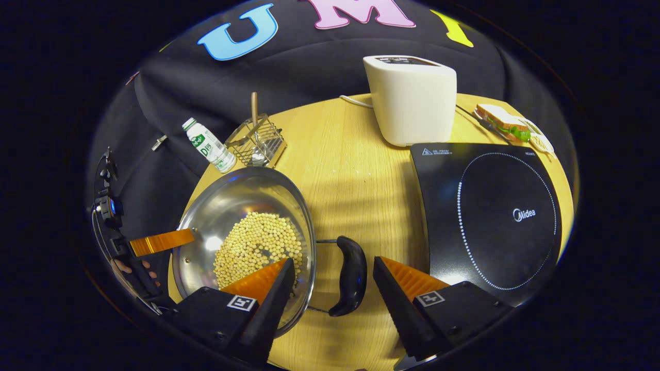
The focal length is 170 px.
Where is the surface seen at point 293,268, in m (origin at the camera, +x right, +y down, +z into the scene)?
(-0.033, 0.080, 0.130)

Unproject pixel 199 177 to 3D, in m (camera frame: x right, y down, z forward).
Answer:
(-0.714, -0.074, 0.691)

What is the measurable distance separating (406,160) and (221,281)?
38.6 cm

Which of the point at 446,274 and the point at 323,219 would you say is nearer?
the point at 446,274

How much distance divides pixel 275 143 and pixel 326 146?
11.2 centimetres

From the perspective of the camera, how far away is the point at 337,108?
0.416m

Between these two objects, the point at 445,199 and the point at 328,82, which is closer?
the point at 445,199

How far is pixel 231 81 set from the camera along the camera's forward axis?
1.382 ft

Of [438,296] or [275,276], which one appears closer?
[438,296]

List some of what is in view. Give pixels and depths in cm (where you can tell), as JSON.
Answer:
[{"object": "black induction cooktop", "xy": [495, 216]}, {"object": "white toaster", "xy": [412, 101], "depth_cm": 17.2}, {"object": "pot", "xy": [242, 196], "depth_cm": 24.8}, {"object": "sandwich", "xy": [508, 123]}]

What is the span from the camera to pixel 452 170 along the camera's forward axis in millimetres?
154

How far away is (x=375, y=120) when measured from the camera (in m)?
0.332

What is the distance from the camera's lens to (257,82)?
1.515 feet

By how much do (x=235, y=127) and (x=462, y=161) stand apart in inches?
31.39

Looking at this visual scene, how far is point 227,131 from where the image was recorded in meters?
0.603

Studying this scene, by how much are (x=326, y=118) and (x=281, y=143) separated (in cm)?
14.4

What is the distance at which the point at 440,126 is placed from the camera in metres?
0.195

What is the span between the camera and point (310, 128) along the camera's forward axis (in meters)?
0.383
